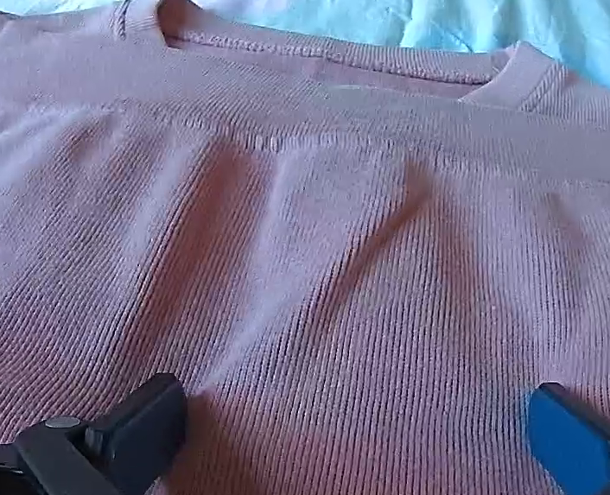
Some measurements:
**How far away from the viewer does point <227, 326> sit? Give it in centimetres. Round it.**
16 cm.

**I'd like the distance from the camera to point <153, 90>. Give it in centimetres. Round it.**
24 cm.

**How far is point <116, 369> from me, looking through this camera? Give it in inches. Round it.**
6 in.

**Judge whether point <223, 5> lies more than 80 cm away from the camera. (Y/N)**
N.

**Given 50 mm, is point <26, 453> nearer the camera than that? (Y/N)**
N.

